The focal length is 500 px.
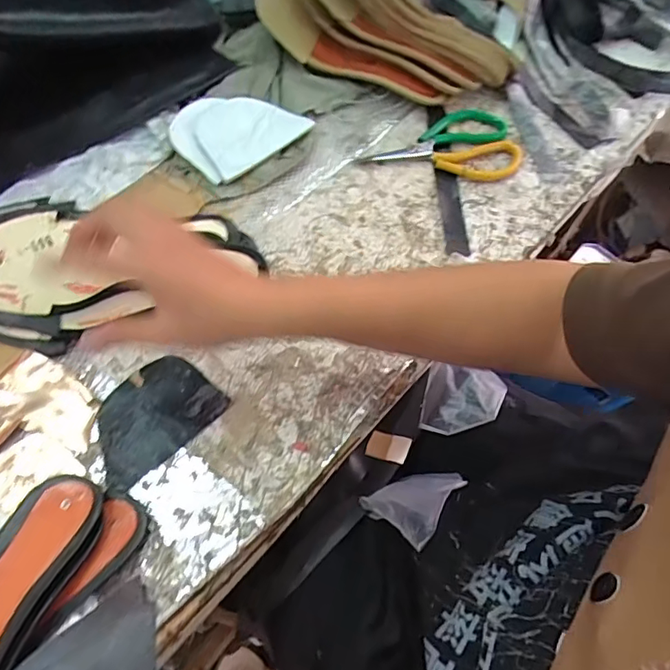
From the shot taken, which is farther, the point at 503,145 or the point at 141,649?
the point at 503,145

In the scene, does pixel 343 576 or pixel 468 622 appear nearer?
pixel 468 622

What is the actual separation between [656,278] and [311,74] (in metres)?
0.480

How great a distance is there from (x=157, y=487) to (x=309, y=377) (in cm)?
15.2

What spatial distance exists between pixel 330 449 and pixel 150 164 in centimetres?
36.3

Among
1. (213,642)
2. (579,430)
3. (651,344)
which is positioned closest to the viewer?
(651,344)

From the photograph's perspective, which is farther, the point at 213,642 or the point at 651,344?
the point at 213,642

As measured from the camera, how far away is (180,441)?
417 millimetres

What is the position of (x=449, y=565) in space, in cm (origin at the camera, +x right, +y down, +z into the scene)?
(8.9, 17.9, 39.3)

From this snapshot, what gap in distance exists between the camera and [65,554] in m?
0.352

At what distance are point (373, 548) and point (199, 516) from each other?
0.498ft

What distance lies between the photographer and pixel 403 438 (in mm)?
502

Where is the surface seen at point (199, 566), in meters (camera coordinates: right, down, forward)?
(-0.100, 0.171, 0.373)

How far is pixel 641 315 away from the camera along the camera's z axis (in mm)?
302

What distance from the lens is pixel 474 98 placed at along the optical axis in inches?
24.74

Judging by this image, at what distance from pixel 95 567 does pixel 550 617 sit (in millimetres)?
305

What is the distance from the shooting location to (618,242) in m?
1.339

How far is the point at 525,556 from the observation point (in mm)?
359

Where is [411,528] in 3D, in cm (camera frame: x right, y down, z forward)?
(6.2, 15.8, 41.1)

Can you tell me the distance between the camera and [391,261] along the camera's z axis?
51.4cm

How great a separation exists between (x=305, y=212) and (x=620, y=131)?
1.242 feet

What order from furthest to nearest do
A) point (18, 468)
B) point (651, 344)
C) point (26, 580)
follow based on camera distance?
point (18, 468), point (26, 580), point (651, 344)

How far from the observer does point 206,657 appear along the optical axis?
0.819 metres
